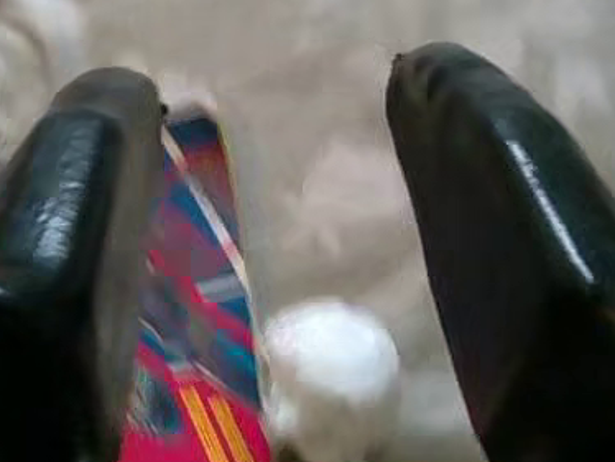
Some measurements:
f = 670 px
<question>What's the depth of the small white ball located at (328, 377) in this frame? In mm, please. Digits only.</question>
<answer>210</answer>
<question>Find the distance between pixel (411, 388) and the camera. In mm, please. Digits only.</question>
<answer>224</answer>
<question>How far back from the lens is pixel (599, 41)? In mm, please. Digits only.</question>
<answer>260</answer>
